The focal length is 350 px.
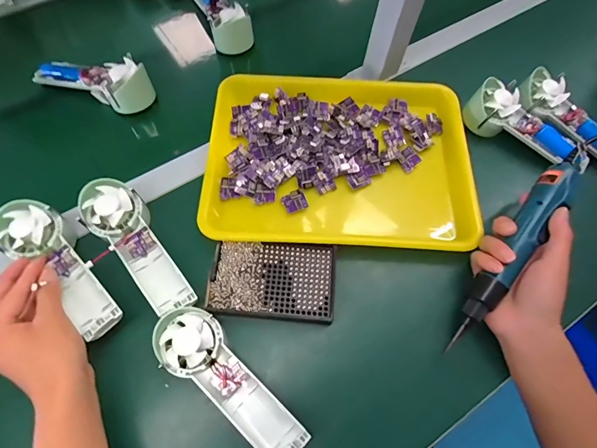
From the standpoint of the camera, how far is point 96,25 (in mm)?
638

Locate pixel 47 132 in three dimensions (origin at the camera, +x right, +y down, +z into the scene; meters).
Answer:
(-0.631, -0.229, 0.884)

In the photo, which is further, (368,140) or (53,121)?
(53,121)

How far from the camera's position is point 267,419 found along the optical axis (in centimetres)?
34.1

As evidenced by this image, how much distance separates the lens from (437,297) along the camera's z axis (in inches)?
15.82

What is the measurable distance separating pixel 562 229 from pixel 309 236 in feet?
0.823

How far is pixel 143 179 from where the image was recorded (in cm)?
44.3

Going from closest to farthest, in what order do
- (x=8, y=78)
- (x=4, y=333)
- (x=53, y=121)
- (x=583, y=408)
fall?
(x=4, y=333), (x=583, y=408), (x=8, y=78), (x=53, y=121)

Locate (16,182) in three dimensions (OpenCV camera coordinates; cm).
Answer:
(-69.9, -10.2, 87.2)

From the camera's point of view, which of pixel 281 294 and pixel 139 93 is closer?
pixel 281 294

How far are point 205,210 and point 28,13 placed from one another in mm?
519

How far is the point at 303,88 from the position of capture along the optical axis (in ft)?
1.644

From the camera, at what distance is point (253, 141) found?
459 millimetres

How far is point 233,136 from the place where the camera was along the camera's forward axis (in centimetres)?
47.7

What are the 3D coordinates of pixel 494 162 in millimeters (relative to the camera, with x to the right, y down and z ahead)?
(285, -90, 515)

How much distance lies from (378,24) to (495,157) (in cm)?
24.8

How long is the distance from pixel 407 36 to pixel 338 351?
415 mm

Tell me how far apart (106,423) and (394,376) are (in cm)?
29.2

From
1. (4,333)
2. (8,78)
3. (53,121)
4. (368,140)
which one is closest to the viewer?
(4,333)

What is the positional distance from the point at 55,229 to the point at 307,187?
0.293 metres

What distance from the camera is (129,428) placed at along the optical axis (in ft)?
1.114

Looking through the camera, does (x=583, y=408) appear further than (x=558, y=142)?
No

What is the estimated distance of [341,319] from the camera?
39.5 centimetres
